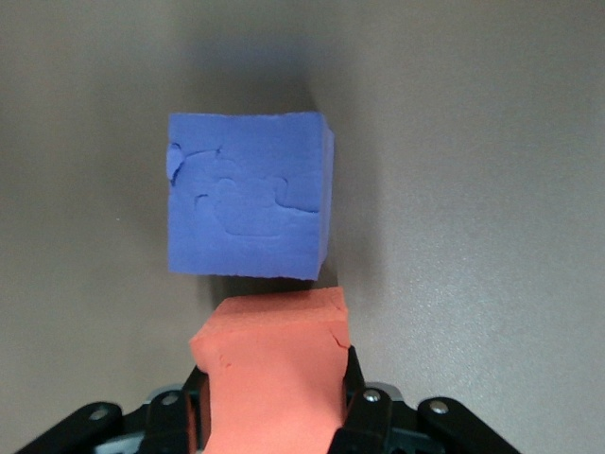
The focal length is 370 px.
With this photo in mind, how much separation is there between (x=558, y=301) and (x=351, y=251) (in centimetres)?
10.5

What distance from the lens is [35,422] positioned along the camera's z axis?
226 millimetres

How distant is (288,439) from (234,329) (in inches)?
1.76

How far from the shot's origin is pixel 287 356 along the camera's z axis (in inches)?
5.14

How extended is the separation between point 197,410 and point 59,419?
0.545 feet

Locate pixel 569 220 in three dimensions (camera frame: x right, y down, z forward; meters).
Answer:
(0.129, -0.004, 0.177)

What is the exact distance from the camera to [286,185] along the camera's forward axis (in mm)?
134

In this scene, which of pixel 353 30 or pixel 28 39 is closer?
pixel 353 30

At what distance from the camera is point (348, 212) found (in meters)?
0.190

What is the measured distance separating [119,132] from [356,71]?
0.134 metres

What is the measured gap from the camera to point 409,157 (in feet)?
0.603

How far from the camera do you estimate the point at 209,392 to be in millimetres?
132

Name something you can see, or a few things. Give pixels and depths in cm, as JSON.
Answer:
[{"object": "orange block", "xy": [275, 370], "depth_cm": 13.1}, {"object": "purple block", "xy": [248, 194], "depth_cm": 13.6}]

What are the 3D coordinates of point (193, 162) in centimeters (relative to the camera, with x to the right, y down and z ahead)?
(-4.2, -2.5, 13.7)

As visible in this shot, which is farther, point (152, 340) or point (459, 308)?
point (152, 340)

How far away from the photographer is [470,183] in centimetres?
18.1

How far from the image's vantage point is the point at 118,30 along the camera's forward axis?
19.8cm

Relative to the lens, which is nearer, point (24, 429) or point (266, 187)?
point (266, 187)
